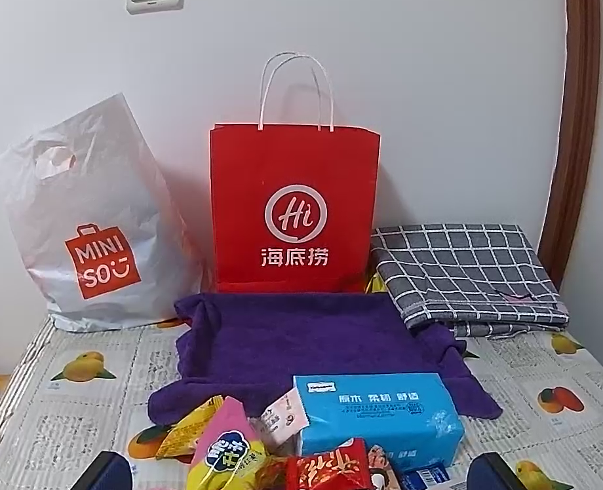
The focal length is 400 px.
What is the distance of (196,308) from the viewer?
525mm

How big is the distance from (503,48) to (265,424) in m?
0.746

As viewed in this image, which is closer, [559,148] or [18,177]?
[18,177]

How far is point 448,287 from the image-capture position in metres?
0.583

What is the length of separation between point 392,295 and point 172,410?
340mm

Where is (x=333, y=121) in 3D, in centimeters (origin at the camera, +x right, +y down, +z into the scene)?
(5.2, -20.5, 64.1)

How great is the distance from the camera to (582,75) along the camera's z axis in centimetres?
62.5

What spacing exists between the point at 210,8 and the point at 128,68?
0.503 feet

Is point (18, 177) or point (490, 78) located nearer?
point (18, 177)

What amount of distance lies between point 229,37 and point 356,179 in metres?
0.303

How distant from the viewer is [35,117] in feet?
1.776

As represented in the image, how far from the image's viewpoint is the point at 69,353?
462 millimetres

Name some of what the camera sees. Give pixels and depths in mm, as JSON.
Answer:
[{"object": "white plastic shopping bag", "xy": [91, 226], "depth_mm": 460}, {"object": "folded grey checked cloth", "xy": [465, 272], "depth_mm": 637}, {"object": "red packet", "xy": [327, 468], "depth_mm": 266}, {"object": "blue tissue pack", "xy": [373, 415], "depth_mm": 321}, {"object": "red paper bag", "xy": [294, 200], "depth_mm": 536}, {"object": "yellow packet", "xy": [222, 462], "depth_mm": 263}]

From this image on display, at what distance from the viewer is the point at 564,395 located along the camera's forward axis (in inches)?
17.04

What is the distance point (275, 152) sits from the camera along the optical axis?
1.675ft

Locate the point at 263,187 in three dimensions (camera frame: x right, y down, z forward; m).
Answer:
(-0.049, -0.076, 0.523)

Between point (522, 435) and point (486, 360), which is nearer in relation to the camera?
point (522, 435)

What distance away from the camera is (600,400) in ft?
1.355
